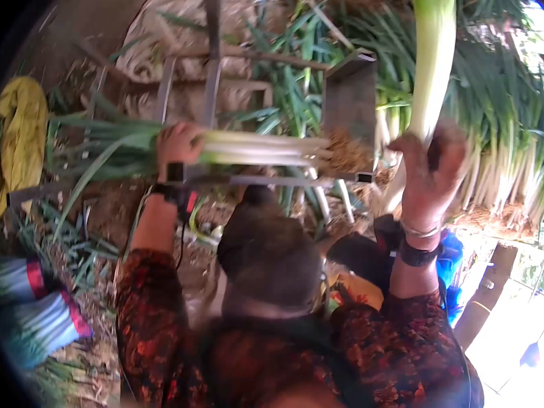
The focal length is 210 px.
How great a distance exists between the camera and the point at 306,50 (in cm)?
54.9

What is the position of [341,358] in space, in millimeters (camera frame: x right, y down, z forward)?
(70, 167, 172)

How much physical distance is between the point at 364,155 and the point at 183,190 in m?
0.353

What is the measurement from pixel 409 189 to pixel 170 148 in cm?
38.9

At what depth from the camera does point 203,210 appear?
65.6 centimetres

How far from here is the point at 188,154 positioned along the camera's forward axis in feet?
1.195

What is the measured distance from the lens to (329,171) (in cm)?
48.3

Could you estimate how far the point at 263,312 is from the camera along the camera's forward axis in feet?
0.664

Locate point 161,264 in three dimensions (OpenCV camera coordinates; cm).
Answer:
(-17.8, 9.3, 29.1)

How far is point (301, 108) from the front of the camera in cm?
62.1

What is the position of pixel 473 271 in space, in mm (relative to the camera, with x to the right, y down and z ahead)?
(1576, 531, 997)

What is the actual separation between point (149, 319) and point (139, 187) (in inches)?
21.54

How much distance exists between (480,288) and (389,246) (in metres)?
2.213

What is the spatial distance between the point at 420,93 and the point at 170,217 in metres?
0.380

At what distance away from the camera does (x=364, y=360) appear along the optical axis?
0.529 ft

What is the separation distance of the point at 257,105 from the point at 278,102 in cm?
6.9

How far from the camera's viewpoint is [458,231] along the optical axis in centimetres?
88.5

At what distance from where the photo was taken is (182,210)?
380mm
